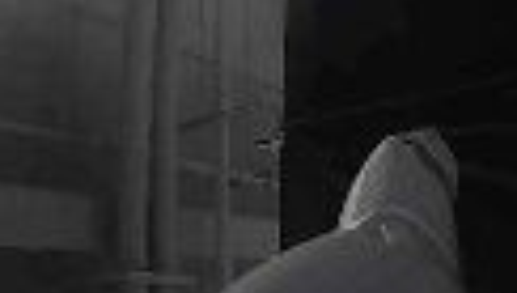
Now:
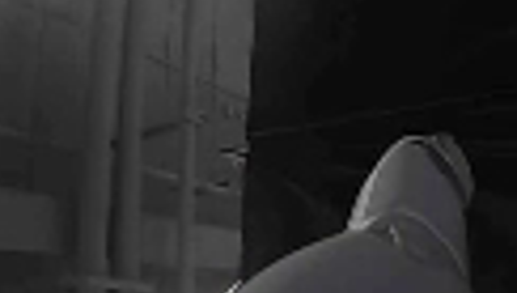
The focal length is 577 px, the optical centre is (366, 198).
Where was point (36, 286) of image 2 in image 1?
[76, 284]
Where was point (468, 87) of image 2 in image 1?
[504, 67]
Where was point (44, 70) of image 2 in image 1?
[78, 70]
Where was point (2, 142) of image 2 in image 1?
[38, 143]
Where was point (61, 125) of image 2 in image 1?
[97, 123]
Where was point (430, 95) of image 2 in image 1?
[466, 78]
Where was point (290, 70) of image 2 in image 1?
[324, 58]
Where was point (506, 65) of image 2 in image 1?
out of view
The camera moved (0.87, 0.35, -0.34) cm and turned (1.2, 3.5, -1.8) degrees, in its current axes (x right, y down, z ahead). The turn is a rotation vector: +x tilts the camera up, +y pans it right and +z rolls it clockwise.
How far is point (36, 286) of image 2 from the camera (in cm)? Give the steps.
Match in image 1: (76, 284)
Lens distortion: too large to triangulate
Depth ~ 234.6 cm
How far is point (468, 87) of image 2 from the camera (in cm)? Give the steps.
Match in image 1: (504, 67)
Lens distortion: too large to triangulate
Depth ~ 123.8 cm
